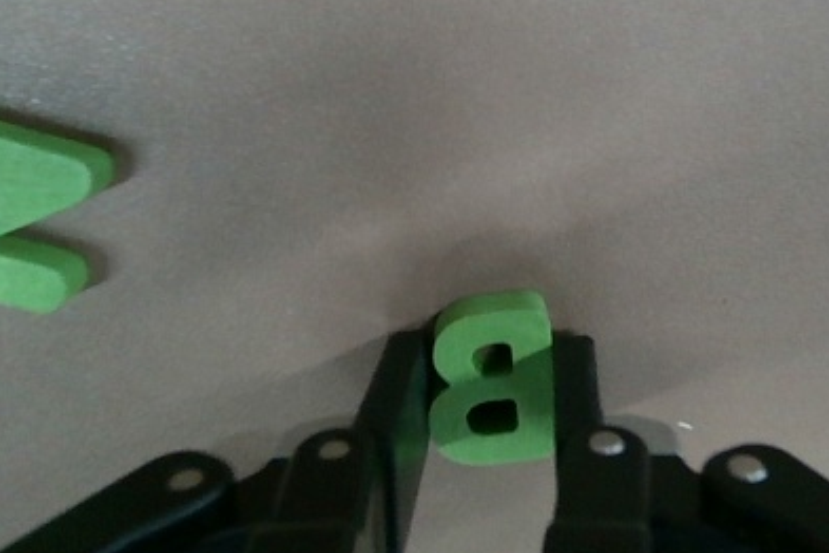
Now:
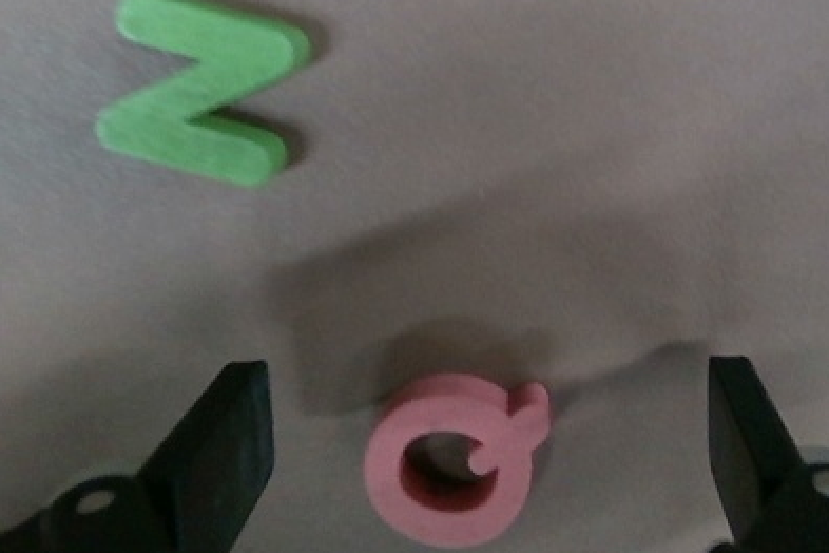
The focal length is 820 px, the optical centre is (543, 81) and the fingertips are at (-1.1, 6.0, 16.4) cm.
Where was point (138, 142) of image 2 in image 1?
out of view
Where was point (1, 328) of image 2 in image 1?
out of view
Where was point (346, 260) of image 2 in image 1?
[150, 378]
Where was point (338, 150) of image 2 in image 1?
[143, 269]
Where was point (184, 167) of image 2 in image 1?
out of view
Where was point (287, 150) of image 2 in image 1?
[88, 272]
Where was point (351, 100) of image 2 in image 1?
[158, 220]
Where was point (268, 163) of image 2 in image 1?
[65, 288]
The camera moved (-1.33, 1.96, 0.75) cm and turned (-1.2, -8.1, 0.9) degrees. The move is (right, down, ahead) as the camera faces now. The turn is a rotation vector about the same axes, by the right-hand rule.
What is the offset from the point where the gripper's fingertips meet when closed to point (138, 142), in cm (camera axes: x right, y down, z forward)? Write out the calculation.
Same point in image 1: out of view, so can't triangulate
Depth by eye ~ 14.4 cm
Right of the camera = (x - centre x) * depth / focal length = (138 - 543) * 14.4 / 820 = -7.1 cm
Down from the camera = (y - centre y) * depth / focal length = (142 - 81) * 14.4 / 820 = 1.1 cm
Offset = (right, down, depth) - fingertips = (-7.1, 1.1, 14.4) - (-1.1, 6.0, 16.4) = (-6.0, -4.9, -2.0) cm
Between the fingers? no
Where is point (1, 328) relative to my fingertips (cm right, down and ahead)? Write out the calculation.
Same point in image 1: out of view, so can't triangulate
Depth by eye ~ 16.0 cm
Right of the camera = (x - centre x) * depth / focal length = (1 - 543) * 16.0 / 820 = -10.6 cm
Down from the camera = (y - centre y) * depth / focal length = (328 - 81) * 16.0 / 820 = 4.8 cm
Offset = (right, down, depth) - fingertips = (-10.6, 4.8, 16.0) - (-1.1, 6.0, 16.4) = (-9.5, -1.2, -0.4) cm
Between the fingers? no
